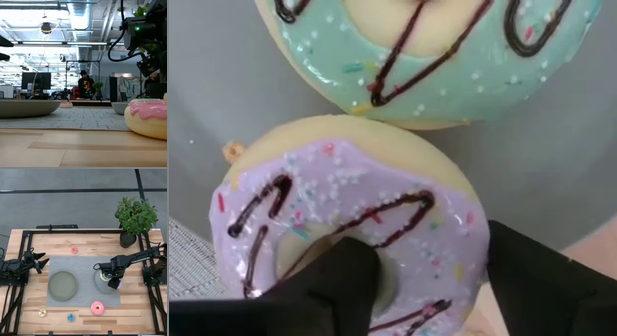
Exercise: find the lateral displacement from the fingertips to the green donut at (428, 49).

left: 0.4 centimetres

How far away from the viewer does the green donut at (428, 49) sit?

7.3 centimetres

